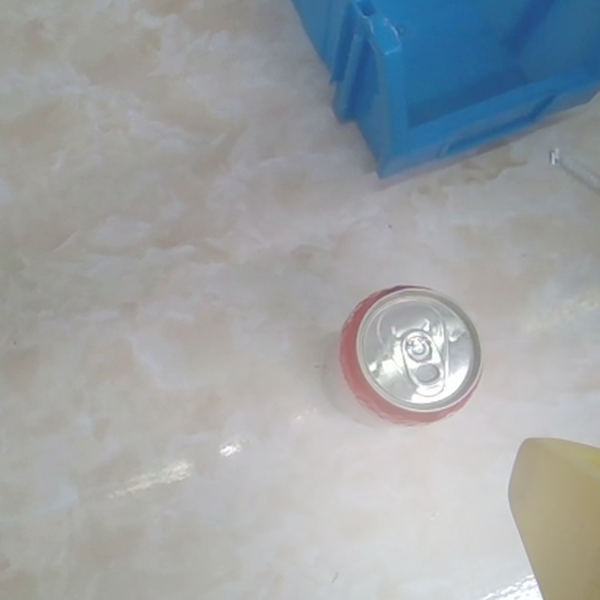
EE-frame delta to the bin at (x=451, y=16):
Right 170 mm, up 44 mm, forward 400 mm.
